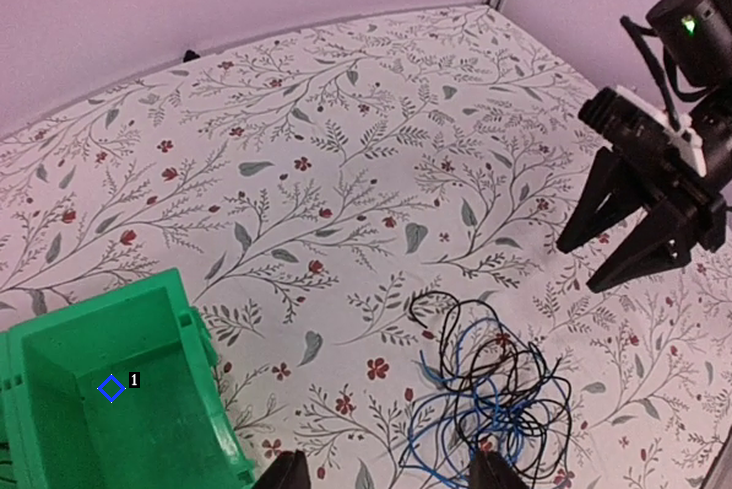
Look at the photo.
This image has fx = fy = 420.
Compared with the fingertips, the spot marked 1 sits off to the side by 197mm to the left.
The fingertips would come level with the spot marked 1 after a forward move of 115mm.
